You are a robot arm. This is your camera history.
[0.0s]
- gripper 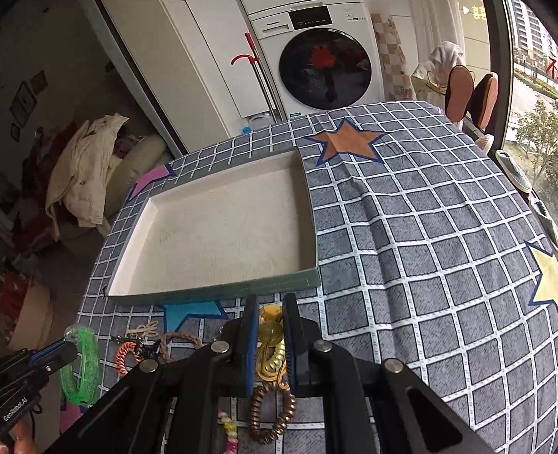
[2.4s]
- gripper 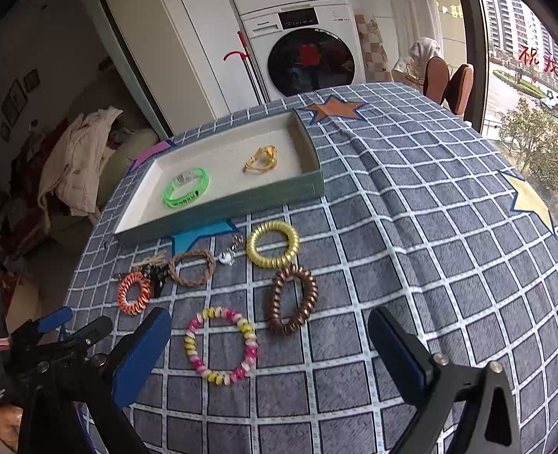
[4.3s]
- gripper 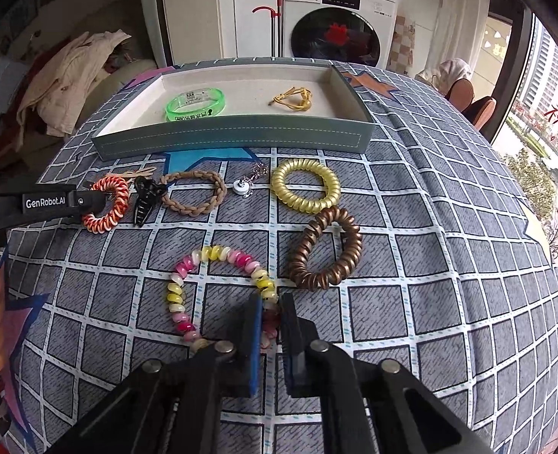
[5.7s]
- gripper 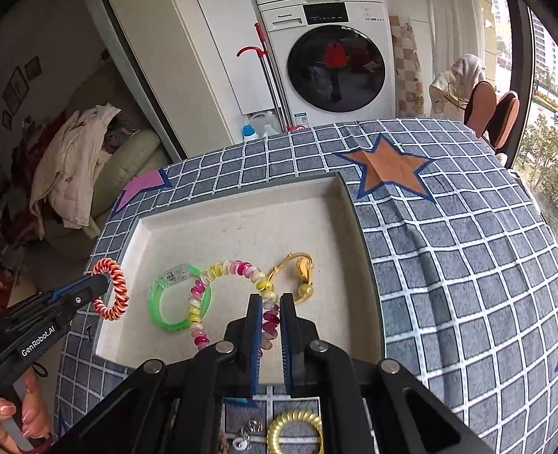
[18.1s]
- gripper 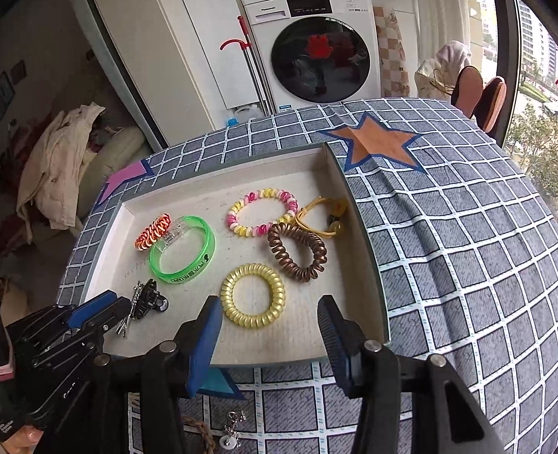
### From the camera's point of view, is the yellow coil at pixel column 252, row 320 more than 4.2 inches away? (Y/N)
Y

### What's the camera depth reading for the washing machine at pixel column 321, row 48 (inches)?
34.5 inches

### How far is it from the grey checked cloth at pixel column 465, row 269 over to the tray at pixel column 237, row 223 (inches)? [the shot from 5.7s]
10.6 inches

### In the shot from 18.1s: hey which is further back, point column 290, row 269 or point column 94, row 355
point column 290, row 269

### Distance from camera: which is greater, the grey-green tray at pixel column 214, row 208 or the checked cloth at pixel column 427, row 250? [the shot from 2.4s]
the grey-green tray

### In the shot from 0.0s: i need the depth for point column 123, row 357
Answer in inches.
8.4 inches

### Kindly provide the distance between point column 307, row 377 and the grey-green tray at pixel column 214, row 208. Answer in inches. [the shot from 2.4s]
7.7 inches

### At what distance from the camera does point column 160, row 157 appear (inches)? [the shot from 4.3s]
8.1 inches

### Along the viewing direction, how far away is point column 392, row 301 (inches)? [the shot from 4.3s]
5.0 inches

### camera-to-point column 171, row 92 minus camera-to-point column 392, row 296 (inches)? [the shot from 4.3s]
7.2 inches

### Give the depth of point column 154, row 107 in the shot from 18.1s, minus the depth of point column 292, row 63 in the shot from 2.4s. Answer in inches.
-9.0 inches

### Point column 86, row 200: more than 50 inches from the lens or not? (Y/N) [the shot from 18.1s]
N

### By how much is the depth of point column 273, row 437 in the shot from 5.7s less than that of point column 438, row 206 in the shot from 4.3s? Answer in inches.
2.0 inches

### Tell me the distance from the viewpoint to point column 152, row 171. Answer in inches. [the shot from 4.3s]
7.6 inches

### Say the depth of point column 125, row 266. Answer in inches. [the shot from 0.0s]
11.9 inches

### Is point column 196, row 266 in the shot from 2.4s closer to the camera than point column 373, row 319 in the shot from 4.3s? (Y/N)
N

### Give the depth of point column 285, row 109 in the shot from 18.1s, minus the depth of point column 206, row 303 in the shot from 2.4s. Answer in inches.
37.8 inches

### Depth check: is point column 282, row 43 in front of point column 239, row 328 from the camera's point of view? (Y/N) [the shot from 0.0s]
N

